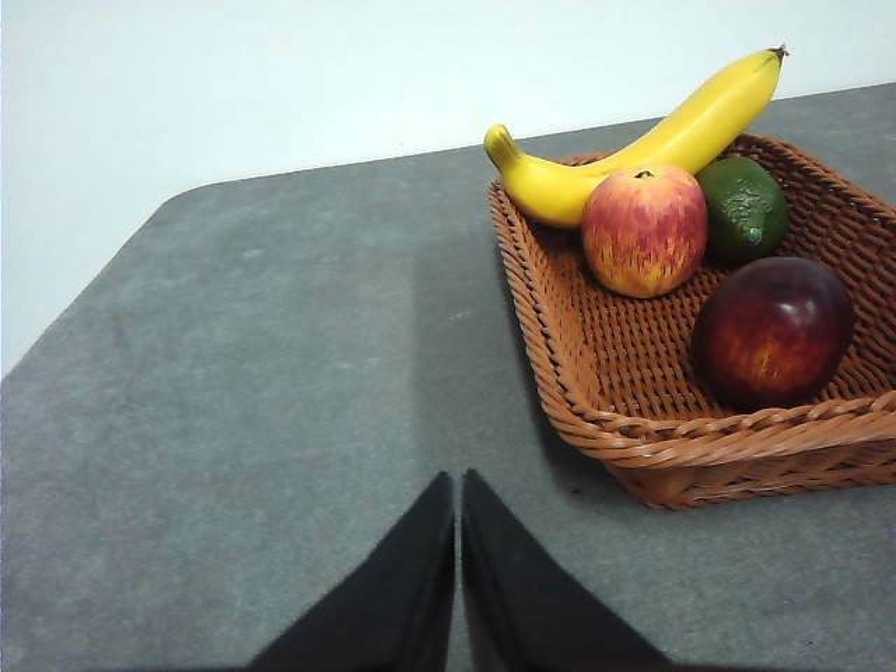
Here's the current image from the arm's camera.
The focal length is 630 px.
Prompt: I'd like the distance from the camera to the red-and-yellow fruit at (x=644, y=230). Tell me briefly.
Response: That's 342 mm.

Prompt: Compute the depth of the banana at (x=658, y=135) in camera coordinates. Tell me briefly.
Response: I'd say 409 mm.

Prompt: What's the minimum gripper opening that fits around the red-and-yellow fruit at (x=644, y=230)? Tell me briefly.
Response: Looks like 67 mm.

Prompt: Hey, which is nearer the camera, the small green fruit at (x=744, y=206) or the plum at (x=773, y=332)? Tell me briefly.
Response: The plum, I think.

